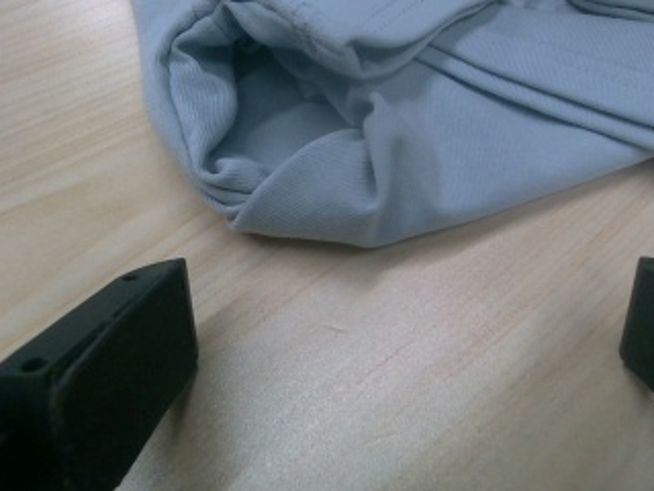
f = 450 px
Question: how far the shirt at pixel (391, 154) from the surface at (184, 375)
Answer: My estimate is 0.062 m.

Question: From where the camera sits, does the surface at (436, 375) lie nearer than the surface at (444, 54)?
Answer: yes

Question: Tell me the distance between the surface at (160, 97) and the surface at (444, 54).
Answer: approx 0.075 m

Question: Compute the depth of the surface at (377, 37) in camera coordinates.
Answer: It's 0.098 m away.

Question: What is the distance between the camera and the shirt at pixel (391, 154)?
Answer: Estimated at 0.098 m.

